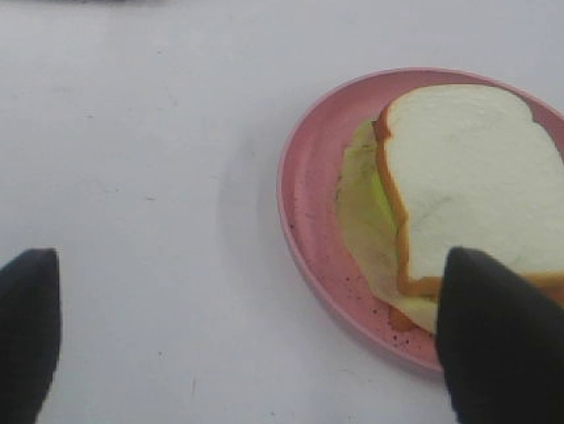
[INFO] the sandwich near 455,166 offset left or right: 12 cm right
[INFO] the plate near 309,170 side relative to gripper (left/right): right
